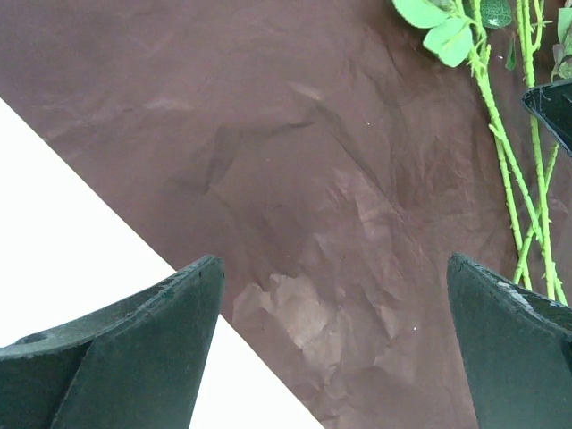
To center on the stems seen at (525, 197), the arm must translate right.
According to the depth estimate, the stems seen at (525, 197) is 31.5 cm from the camera.
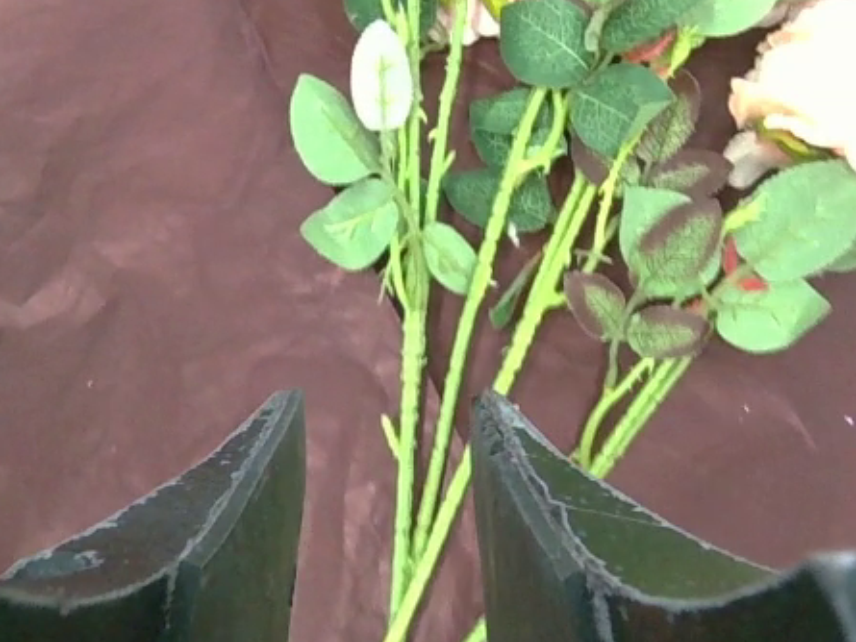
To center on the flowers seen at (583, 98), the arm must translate right.
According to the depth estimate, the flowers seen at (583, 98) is 28.9 cm from the camera.
